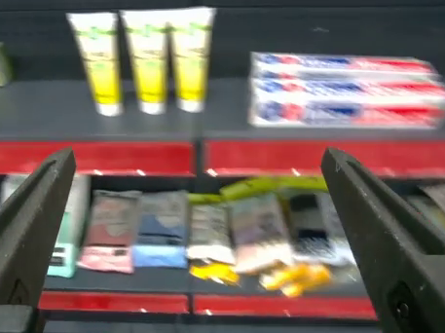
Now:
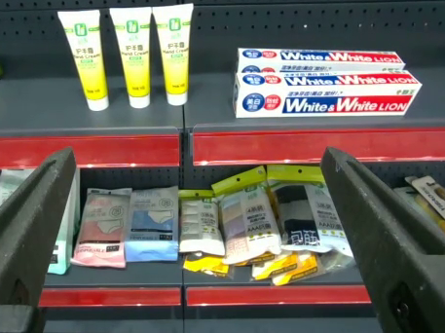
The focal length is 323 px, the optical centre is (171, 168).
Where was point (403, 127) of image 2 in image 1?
[432, 140]
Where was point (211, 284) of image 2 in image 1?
[220, 293]
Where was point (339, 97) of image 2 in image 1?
[363, 109]
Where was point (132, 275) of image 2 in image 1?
[140, 280]
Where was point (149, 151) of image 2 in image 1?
[161, 159]
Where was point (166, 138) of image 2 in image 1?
[178, 146]
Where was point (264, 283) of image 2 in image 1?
[274, 293]
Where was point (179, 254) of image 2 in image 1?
[187, 260]
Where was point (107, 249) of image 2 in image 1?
[114, 253]
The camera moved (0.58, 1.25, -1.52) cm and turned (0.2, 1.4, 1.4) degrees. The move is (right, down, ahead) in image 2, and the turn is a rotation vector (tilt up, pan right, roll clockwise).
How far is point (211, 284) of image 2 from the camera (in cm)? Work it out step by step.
In image 1: (220, 293)
Lens distortion: small
Corrected for the turn = (220, 293) rotated by (-0.2, -1.4, -1.4) degrees = (215, 293)
Shift in y = 293 - 284 = 9 px, too small to triangulate
Depth ≈ 68.1 cm
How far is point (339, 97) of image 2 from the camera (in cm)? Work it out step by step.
In image 1: (363, 109)
Lens distortion: small
Corrected for the turn = (363, 109) rotated by (-0.2, -1.4, -1.4) degrees = (351, 106)
Shift in x = 351 - 339 = 12 px
Pixels from centre = 351 - 171 = 180 px
Depth = (focal length * move right - pixels from centre * move ahead) / shift = (323 * 0.58 - 180 * (-1.52)) / 12 = (187.34 - (-273.6)) / 12 = 460.94 / 12 = 38.4 cm
